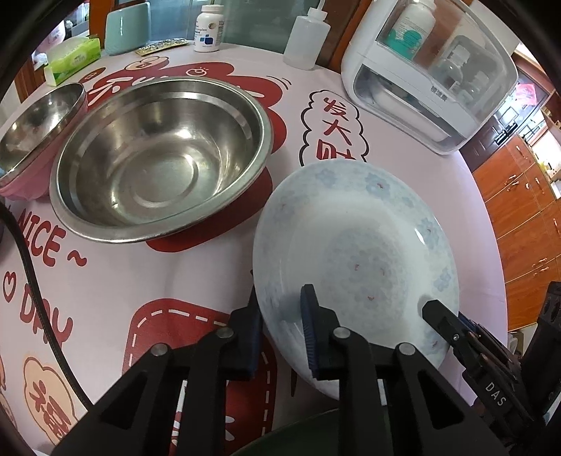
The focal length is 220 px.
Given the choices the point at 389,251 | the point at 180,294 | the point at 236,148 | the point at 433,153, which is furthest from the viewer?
the point at 433,153

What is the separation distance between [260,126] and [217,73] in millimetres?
213

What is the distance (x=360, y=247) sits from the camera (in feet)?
0.509

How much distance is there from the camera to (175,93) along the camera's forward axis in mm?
133

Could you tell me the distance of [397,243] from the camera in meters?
0.167

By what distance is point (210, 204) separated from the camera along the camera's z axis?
0.092 meters

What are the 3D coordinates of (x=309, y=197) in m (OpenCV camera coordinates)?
(0.022, -0.029, 0.151)

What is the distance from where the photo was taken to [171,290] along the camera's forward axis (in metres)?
0.117

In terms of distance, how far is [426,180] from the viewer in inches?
9.69

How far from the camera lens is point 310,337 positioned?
0.082 m

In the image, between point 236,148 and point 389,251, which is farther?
point 389,251

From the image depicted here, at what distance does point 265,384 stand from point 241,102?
0.622 feet

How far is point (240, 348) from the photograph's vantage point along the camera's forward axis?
0.072 m

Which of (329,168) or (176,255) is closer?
(176,255)

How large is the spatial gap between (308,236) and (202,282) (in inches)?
2.97

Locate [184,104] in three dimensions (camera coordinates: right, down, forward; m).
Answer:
(-0.078, -0.110, 0.139)
